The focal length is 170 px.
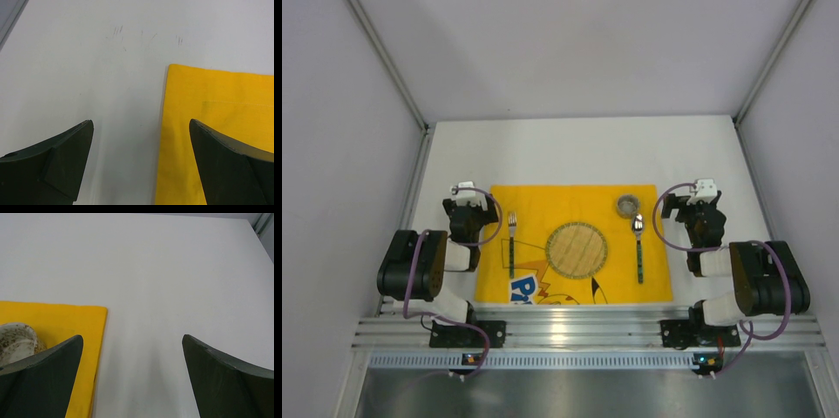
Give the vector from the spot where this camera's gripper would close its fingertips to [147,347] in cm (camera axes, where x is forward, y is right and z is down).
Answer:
(8.4, 1.8, 2.2)

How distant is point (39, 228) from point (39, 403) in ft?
1.427

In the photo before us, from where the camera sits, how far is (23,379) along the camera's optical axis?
7.0cm

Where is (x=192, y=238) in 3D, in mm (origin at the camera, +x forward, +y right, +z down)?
(380, 126, -180)

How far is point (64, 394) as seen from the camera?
111 millimetres

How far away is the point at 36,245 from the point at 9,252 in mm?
54

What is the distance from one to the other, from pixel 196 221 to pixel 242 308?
10.77 inches

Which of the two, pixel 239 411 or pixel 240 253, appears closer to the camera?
pixel 239 411

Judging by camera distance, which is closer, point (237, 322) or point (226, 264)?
point (237, 322)

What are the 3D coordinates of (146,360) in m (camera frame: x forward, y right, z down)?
(0.223, 0.013, 0.058)

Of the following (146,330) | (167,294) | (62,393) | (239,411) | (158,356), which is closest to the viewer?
(239,411)

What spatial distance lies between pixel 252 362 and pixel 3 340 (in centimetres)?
32.9

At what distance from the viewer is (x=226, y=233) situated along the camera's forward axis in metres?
0.396

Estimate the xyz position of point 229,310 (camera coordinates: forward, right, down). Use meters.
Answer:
(0.272, 0.152, -0.011)

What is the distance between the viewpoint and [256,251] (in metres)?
0.360

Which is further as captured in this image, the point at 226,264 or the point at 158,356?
the point at 226,264

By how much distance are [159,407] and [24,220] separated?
504mm

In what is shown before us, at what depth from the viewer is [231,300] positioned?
0.931ft

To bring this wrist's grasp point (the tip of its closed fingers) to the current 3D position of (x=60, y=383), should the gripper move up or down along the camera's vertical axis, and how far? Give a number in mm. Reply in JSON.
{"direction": "down", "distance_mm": 22}

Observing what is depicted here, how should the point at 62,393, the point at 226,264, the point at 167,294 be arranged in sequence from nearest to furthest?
the point at 62,393, the point at 167,294, the point at 226,264

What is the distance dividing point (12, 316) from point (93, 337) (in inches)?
5.22

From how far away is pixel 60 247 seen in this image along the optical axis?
1.155ft

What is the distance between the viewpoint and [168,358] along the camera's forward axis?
0.225m

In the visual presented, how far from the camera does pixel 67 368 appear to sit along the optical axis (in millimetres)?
117

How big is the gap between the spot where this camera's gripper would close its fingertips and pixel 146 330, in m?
0.100

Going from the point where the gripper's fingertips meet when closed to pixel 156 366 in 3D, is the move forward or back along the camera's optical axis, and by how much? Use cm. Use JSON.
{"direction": "forward", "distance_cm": 7.0}

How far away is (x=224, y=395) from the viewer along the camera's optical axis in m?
0.083
